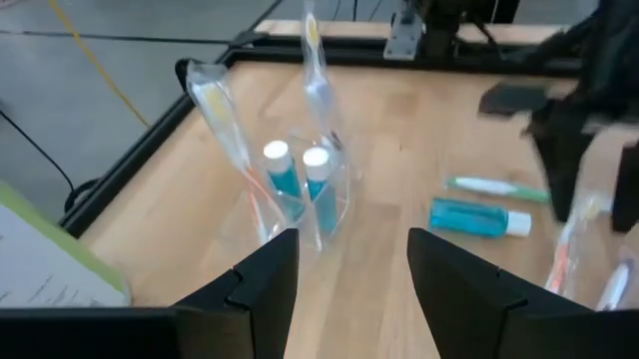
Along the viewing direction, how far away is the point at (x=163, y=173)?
Along the camera's viewing axis, the point at (x=163, y=173) is 0.426 m out.
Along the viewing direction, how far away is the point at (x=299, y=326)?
Along the camera's viewing axis, the point at (x=299, y=326) is 0.277 m out.
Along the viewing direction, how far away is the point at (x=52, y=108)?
Along the camera's viewing axis, the point at (x=52, y=108) is 2.234 m out.
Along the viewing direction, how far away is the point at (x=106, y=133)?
Along the camera's viewing axis, the point at (x=106, y=133) is 1.984 m out.
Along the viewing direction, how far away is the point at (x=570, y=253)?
Along the camera's viewing axis, the point at (x=570, y=253) is 0.295 m out.
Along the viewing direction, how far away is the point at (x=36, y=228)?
Along the camera's viewing axis, the point at (x=36, y=228) is 0.216 m out.
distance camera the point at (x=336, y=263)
The camera sees the point at (x=336, y=263) at a depth of 0.314 m.
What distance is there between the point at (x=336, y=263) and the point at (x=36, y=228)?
A string stretched from the point at (x=336, y=263) to the point at (x=36, y=228) would measure 0.234 m.
